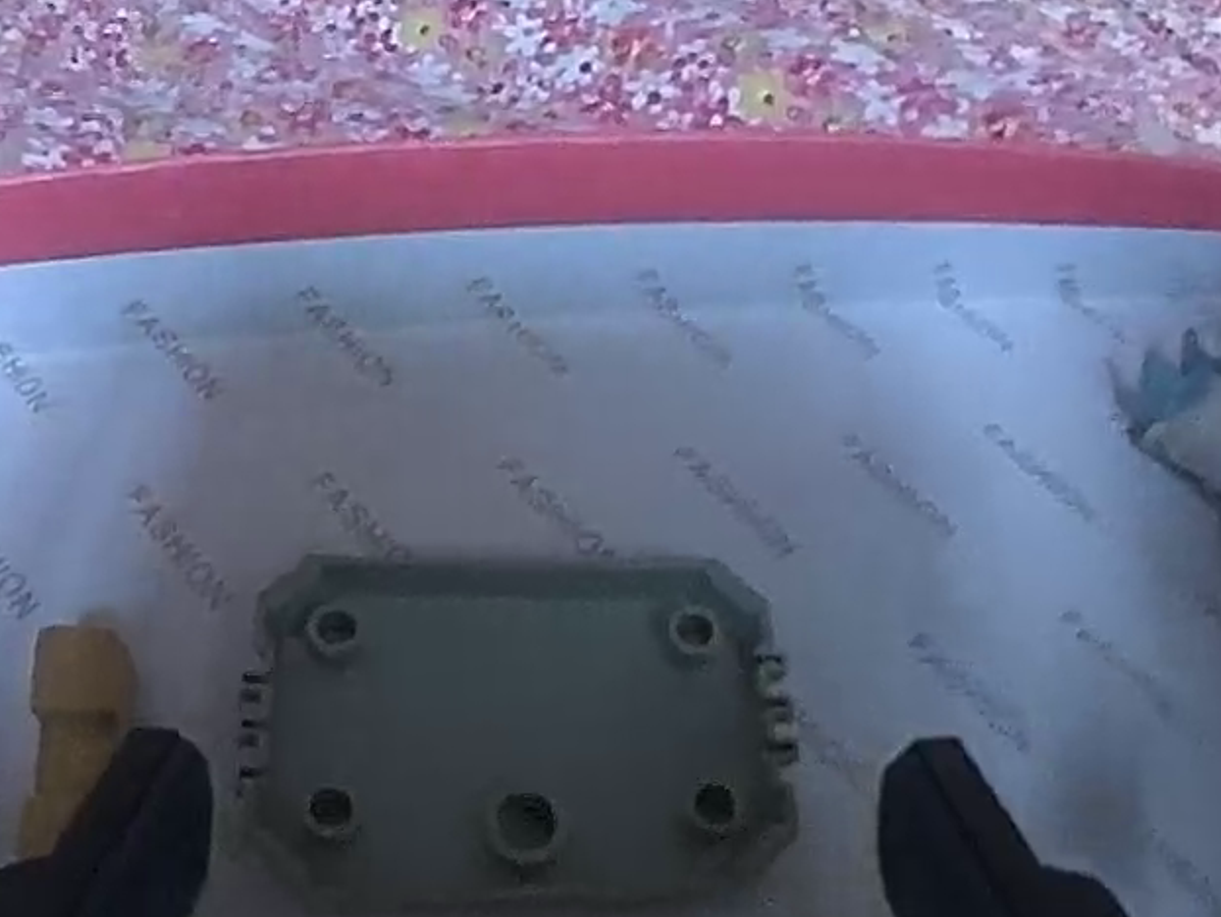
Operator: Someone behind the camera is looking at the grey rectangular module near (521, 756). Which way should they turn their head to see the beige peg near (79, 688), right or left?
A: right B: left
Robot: B
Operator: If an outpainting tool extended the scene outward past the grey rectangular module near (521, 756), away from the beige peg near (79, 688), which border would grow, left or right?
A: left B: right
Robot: B
